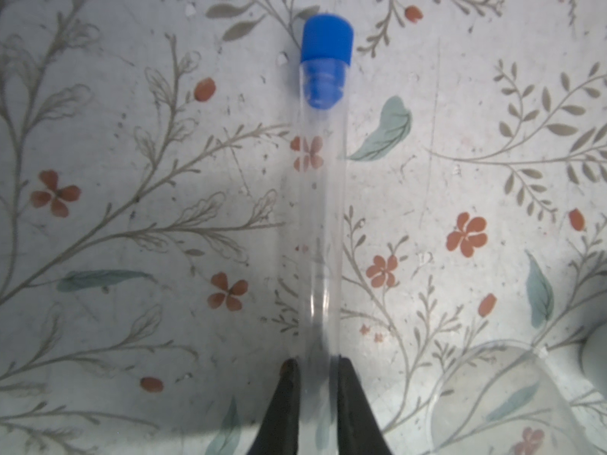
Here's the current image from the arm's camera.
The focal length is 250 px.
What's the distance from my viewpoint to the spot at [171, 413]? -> 3.9 in
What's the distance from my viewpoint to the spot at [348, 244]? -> 3.7 in
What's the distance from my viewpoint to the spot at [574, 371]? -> 4.2 in
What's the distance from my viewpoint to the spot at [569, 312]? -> 4.0 in
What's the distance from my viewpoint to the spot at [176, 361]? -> 3.8 in
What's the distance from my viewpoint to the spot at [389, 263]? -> 3.8 in
